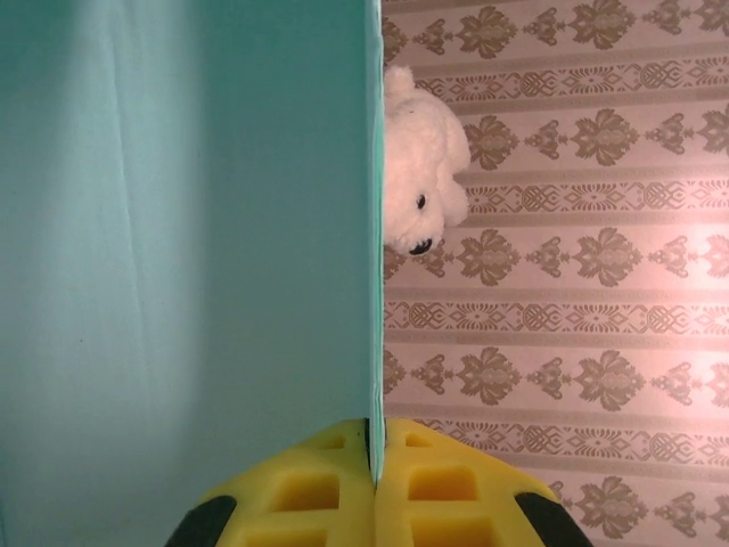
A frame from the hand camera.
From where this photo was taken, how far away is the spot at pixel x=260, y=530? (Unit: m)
0.057 m
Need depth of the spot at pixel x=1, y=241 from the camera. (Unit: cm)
11.2 cm
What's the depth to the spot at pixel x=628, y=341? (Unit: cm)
50.4 cm
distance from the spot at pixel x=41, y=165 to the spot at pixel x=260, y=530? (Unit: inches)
4.1 in
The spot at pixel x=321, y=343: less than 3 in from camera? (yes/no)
No
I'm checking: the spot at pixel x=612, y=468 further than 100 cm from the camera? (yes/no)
No
